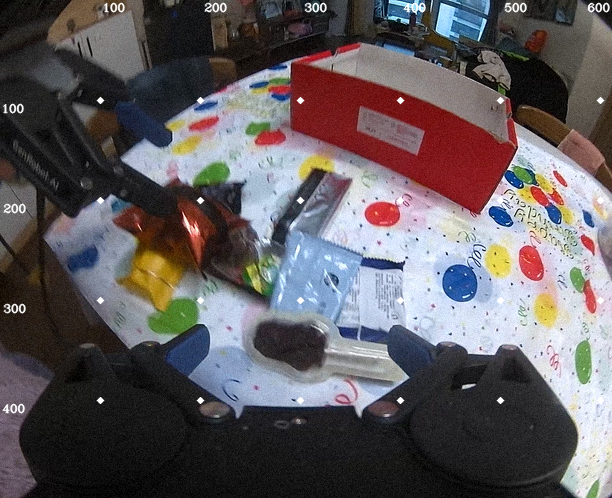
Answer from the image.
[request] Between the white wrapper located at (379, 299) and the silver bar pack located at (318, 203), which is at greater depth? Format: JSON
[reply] {"estimate": "silver bar pack"}
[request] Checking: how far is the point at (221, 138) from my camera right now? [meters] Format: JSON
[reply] {"estimate_m": 0.373}
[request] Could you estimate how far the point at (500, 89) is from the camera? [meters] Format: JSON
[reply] {"estimate_m": 1.259}
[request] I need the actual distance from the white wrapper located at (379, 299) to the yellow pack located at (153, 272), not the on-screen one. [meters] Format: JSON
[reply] {"estimate_m": 0.191}
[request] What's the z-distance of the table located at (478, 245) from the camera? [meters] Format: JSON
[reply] {"estimate_m": 0.270}
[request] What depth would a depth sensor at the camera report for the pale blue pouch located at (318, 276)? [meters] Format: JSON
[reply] {"estimate_m": 0.215}
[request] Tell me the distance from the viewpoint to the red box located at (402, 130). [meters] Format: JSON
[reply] {"estimate_m": 0.283}
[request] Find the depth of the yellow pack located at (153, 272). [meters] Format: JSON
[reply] {"estimate_m": 0.223}
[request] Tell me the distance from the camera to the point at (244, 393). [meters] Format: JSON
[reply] {"estimate_m": 0.191}
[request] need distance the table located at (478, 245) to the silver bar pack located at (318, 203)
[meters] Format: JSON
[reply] {"estimate_m": 0.184}
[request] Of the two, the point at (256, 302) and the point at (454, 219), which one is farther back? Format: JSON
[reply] {"estimate": "point at (454, 219)"}
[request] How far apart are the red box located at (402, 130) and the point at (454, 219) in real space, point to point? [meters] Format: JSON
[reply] {"estimate_m": 0.117}
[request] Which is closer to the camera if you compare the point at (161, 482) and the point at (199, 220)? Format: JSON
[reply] {"estimate": "point at (161, 482)"}
